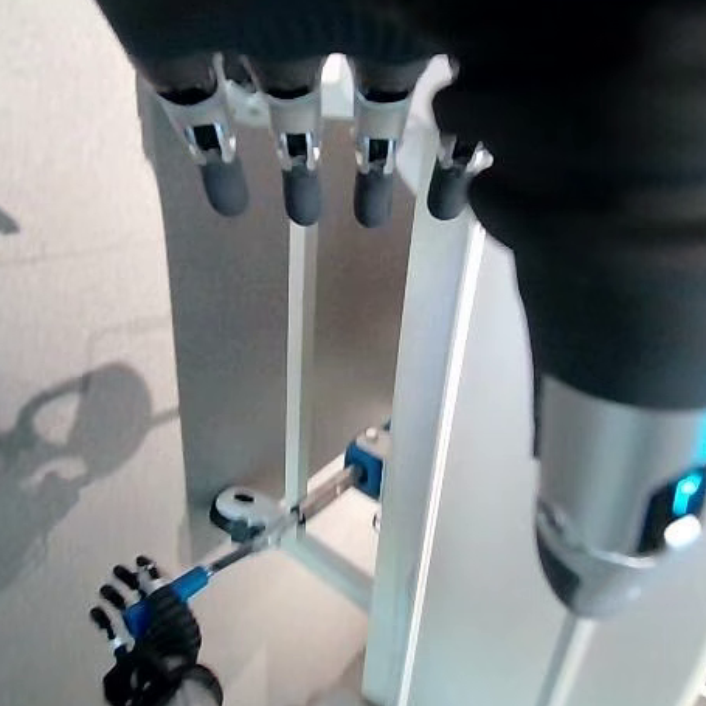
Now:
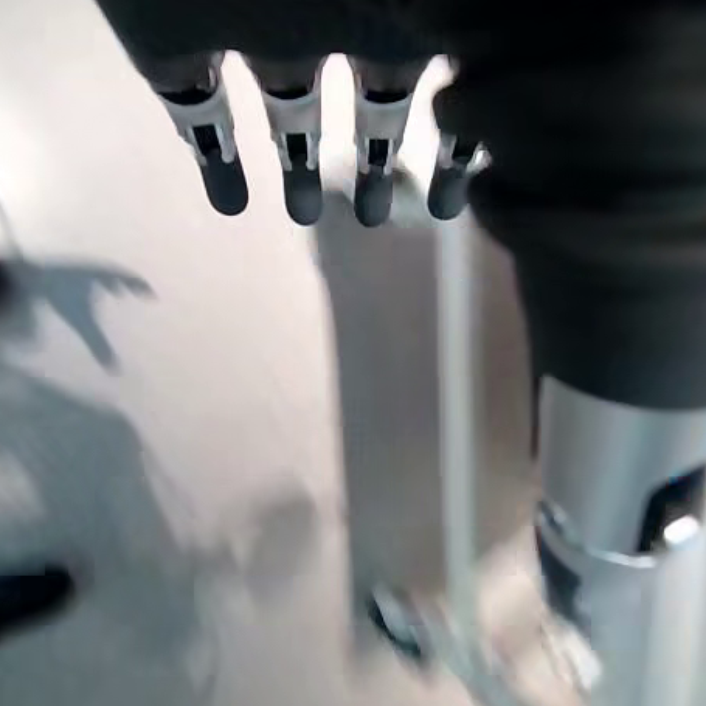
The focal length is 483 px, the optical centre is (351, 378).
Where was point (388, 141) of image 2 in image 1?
on the gripper
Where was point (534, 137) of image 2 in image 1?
on the gripper
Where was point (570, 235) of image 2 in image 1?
on the gripper
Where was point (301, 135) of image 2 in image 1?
on the gripper
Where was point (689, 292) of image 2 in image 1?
on the gripper
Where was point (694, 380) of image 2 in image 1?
on the gripper
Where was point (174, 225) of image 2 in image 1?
out of view
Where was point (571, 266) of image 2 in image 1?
on the gripper
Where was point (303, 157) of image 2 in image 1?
on the gripper
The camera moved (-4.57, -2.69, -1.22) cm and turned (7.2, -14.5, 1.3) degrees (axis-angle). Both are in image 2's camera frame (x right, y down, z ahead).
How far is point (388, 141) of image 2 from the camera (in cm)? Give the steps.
Match in image 1: it moves with the camera, so can't triangulate
Depth by eye ≈ 14.8 cm
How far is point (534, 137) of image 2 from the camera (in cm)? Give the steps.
Match in image 1: it moves with the camera, so can't triangulate
Depth by eye ≈ 6.5 cm
